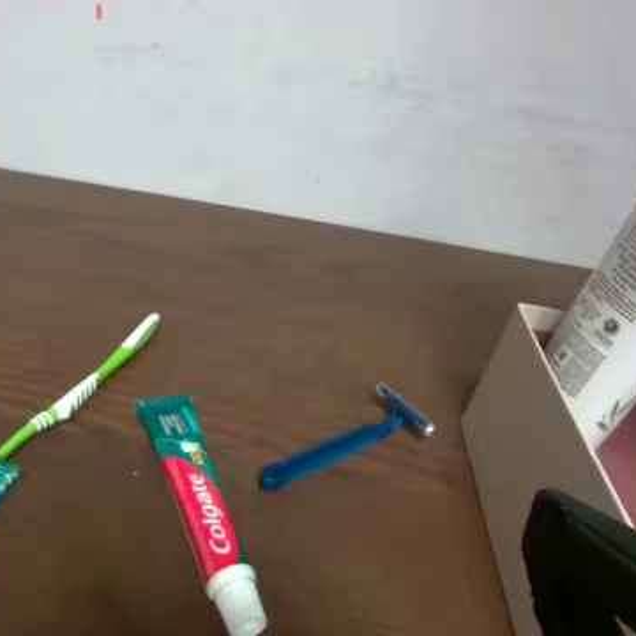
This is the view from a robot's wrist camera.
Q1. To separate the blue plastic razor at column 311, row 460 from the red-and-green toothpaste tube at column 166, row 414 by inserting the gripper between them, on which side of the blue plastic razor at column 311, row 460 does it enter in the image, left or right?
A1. Left.

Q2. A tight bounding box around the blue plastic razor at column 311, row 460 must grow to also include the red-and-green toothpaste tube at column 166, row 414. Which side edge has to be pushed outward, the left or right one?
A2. Left.

